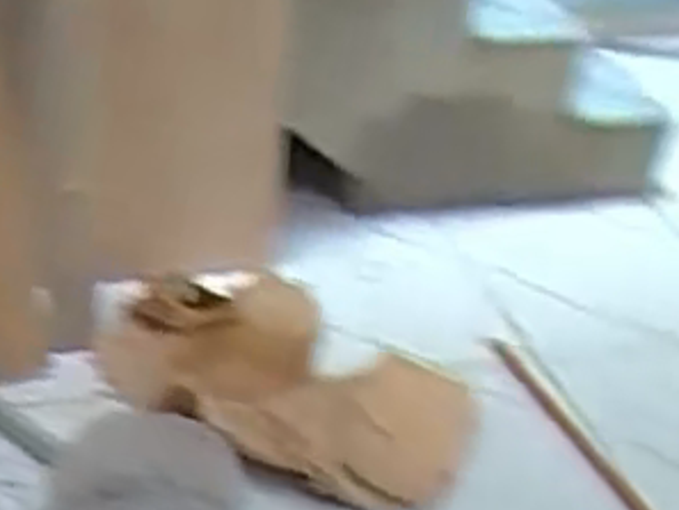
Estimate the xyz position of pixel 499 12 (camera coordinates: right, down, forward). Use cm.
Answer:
(29.8, -45.9, 258.5)

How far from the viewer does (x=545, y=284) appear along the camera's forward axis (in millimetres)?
2512

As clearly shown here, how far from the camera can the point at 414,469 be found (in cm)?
212.8

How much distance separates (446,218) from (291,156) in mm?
450

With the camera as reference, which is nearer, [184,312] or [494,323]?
[184,312]

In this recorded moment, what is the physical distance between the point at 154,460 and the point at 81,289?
21.05 inches

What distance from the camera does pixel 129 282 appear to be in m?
2.163

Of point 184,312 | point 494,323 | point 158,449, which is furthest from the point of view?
point 494,323

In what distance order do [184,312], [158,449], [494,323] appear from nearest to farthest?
[158,449] < [184,312] < [494,323]

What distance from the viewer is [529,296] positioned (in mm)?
2478

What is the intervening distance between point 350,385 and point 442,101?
0.623 meters

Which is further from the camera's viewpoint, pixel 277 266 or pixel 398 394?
pixel 277 266

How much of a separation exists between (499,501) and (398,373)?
261 mm

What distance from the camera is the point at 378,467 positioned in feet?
7.035

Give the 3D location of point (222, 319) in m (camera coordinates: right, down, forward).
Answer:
(-0.192, 0.106, 2.172)

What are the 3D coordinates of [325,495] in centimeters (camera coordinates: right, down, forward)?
(-2.1, 36.6, 201.7)

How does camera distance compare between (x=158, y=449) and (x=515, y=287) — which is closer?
(x=158, y=449)

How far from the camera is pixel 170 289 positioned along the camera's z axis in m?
2.079

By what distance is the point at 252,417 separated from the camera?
2.071 meters

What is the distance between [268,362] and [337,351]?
0.425 feet

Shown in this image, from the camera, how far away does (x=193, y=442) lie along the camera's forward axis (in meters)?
1.717

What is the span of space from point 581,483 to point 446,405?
0.237 meters

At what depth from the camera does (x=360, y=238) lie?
8.459 ft
